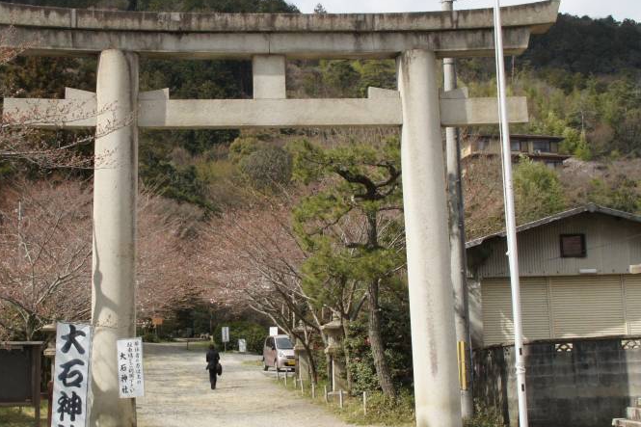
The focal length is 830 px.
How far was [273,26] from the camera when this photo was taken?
13.9m

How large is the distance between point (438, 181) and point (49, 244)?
13.3 meters

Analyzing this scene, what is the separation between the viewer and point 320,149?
52.9 feet

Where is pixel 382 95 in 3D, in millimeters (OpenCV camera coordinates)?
(1051, -2020, 14329)

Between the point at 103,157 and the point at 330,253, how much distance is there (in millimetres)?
5265

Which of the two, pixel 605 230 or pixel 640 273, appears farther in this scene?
pixel 605 230

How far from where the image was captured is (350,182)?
16848 millimetres

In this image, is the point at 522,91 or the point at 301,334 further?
the point at 522,91

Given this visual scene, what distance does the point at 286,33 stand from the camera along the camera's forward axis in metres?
14.0

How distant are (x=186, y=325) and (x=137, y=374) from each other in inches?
1734

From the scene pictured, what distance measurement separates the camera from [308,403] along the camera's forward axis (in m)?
21.7

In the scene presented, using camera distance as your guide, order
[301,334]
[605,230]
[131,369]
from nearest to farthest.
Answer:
[131,369]
[605,230]
[301,334]

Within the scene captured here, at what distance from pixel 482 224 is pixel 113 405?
16.6 meters

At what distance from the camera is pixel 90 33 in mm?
13505

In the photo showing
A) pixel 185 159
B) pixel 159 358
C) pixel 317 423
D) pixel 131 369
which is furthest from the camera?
pixel 185 159

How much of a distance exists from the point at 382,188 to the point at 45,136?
1679 centimetres

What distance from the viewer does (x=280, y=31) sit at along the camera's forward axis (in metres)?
14.0

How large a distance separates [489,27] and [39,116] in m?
7.64

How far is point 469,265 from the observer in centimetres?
1961

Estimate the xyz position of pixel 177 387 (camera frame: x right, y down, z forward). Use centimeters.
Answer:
(-476, 583, 2725)

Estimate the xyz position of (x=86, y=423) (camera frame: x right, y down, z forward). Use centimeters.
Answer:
(-321, 288, 1108)

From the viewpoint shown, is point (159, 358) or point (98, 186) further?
point (159, 358)

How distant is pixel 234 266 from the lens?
29209 mm
